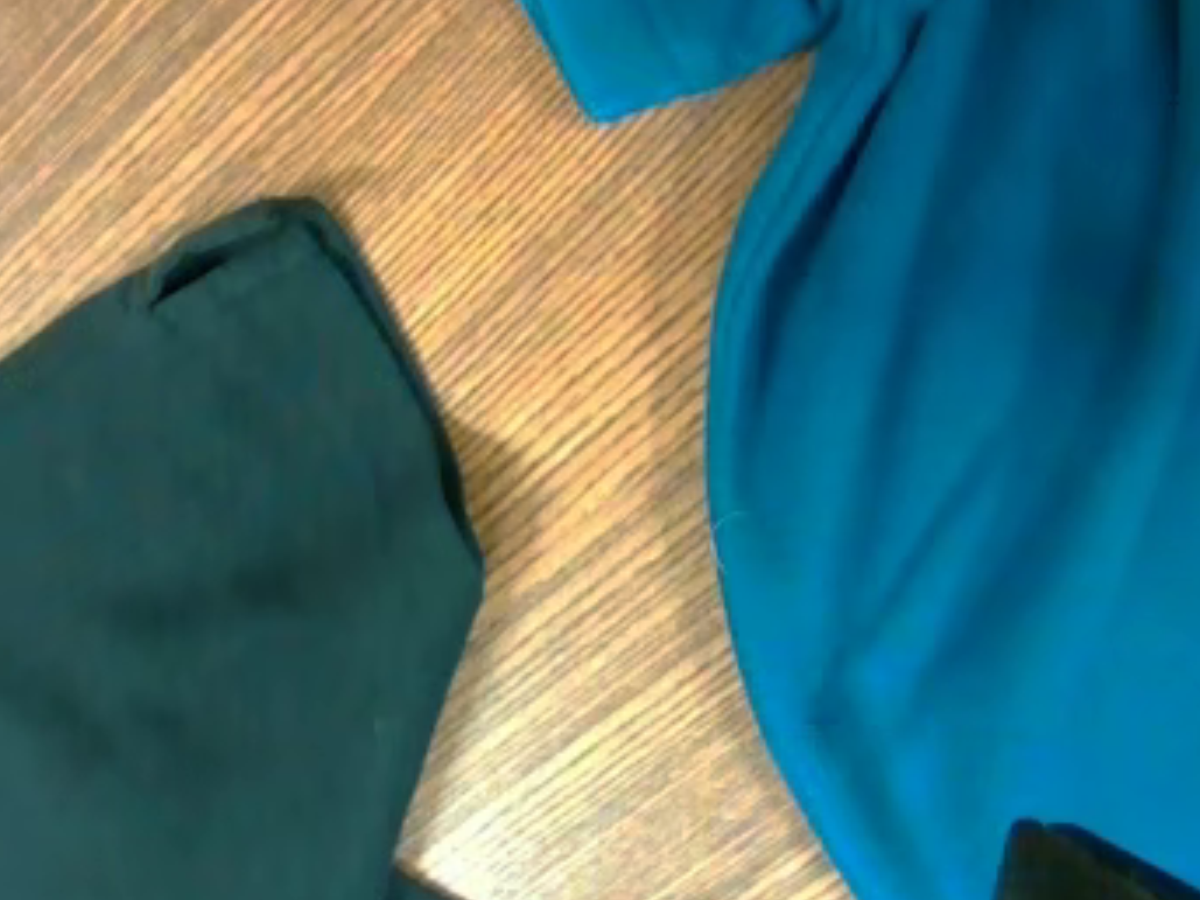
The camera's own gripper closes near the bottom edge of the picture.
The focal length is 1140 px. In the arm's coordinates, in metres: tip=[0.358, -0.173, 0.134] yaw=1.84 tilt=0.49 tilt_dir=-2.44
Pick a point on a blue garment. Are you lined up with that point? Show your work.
Blue garment: at (1159, 418)
Spot straight below the gripper: (630, 632)
Gap right in the image ~ 0.098 m
Gap up in the image ~ 0.044 m
Image right, in the arm's axes = (cos(yaw), sin(yaw)) = (cos(1.84), sin(1.84)) = (-0.266, 0.964)
Image up, in the arm's axes = (-sin(yaw), cos(yaw)) = (-0.964, -0.266)
Move = gap right * image right + gap up * image up = 0.098 * (-0.266, 0.964) + 0.044 * (-0.964, -0.266) = (-0.068, 0.083) m
New position = tip + move = (0.358, -0.173) + (-0.068, 0.083) = (0.290, -0.090) m
Length of the move = sqrt((-0.068)**2 + 0.083**2) = 0.107 m
Lined up (within 0.02 m)? 0.107 >= 0.02, so no
